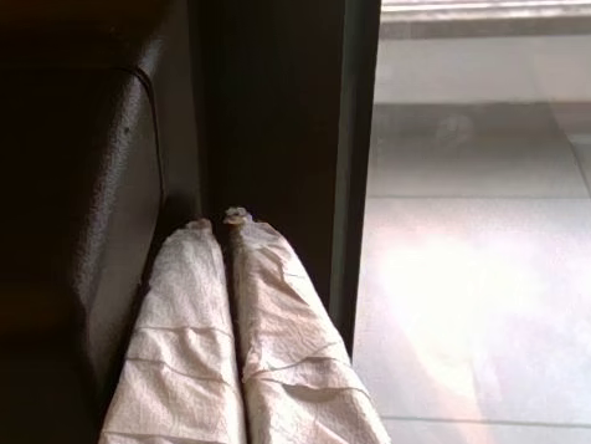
Work out how far the point at (518, 361) is from the camera's viewpoint.
A. 1.53 m B. 0.80 m
-> A
Measure how far the point at (396, 357) and the point at (498, 81) are from each other.
A. 1.69 m B. 3.05 m C. 0.93 m
-> C
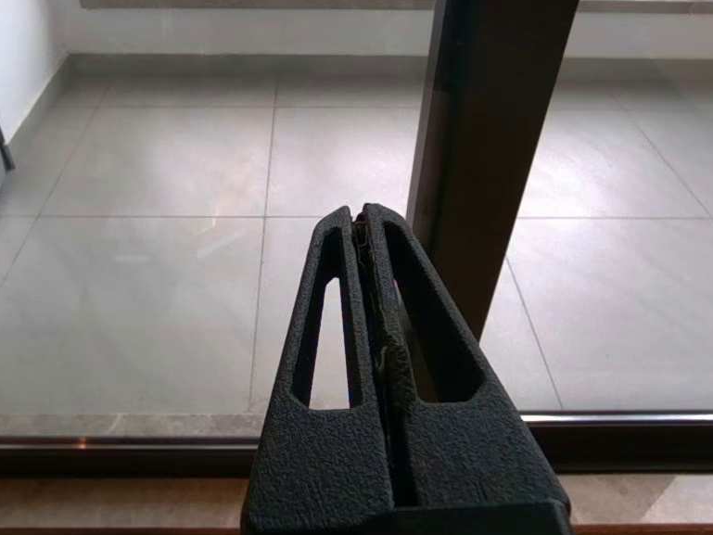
Work out how far the dark upright stile at pixel (503, 77) is from the camera's viewpoint.
A. 0.29 m B. 0.51 m
-> B
Measure how far the floor track at pixel (85, 446) and the point at (356, 13) are from each other.
A. 1.83 m B. 3.16 m C. 5.46 m D. 9.44 m
-> A
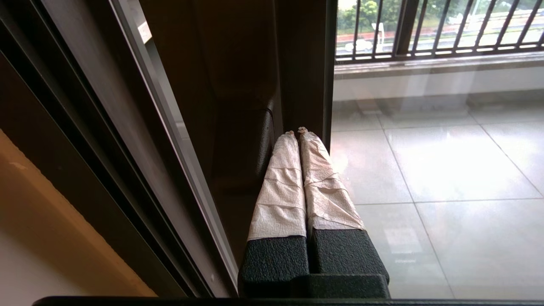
Work out how far the point at (494, 132) is from the camera's viewpoint.
A. 0.87 m B. 3.47 m C. 1.74 m
-> C
Measure how far the point at (519, 184) and the point at (528, 202) are from each other.
A. 0.36 m B. 0.20 m C. 0.12 m
-> C
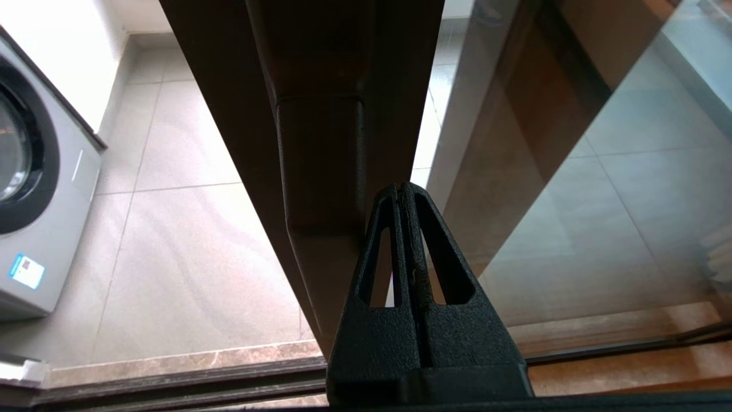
Work out how far the floor track at pixel (172, 378) is from the camera's viewpoint.
A. 4.77 m B. 1.03 m C. 2.86 m D. 1.72 m
-> B
Measure how far the point at (137, 153) and the floor track at pixel (172, 378) are from each other.
A. 0.91 m B. 1.80 m C. 1.28 m D. 2.53 m
-> A
